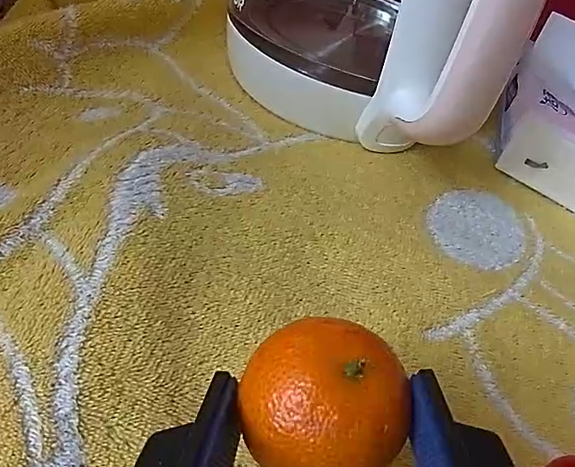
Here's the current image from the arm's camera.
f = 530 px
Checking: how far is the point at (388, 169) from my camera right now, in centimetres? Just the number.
26.6
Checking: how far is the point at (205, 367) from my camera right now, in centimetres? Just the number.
16.0
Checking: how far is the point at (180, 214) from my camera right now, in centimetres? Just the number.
19.4
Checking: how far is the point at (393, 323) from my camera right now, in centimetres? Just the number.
19.0
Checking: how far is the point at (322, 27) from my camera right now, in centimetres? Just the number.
24.9
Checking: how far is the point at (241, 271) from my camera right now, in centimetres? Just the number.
18.9
